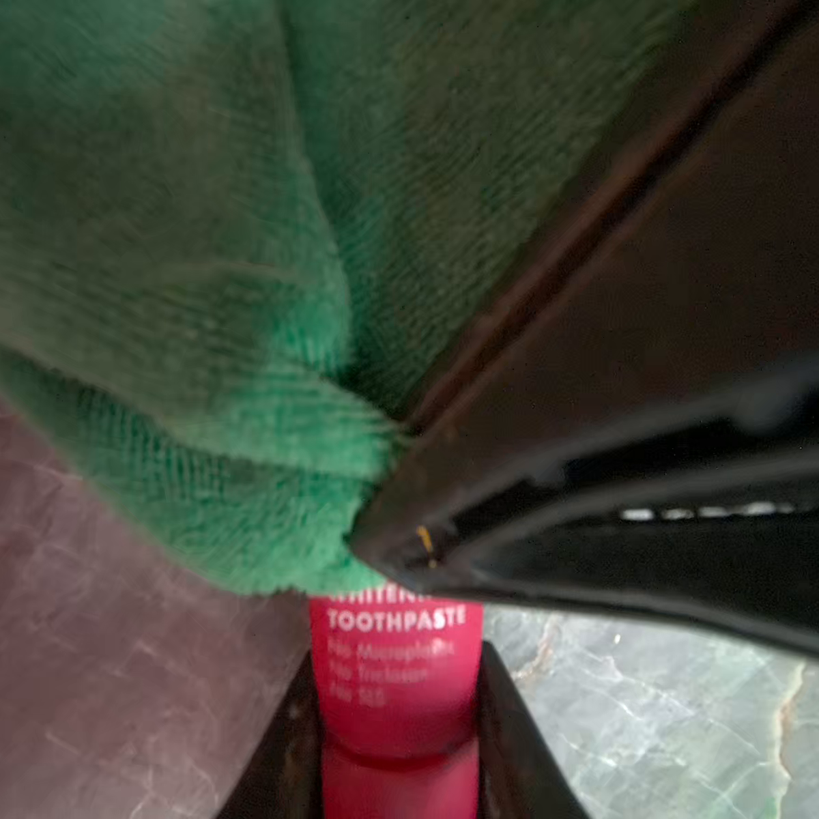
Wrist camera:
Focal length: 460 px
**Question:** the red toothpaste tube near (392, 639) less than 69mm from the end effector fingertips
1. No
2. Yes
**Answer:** 2

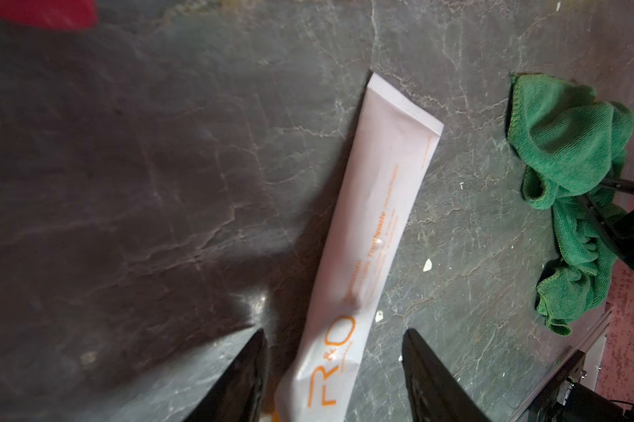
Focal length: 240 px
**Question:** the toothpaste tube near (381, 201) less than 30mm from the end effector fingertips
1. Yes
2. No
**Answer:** 2

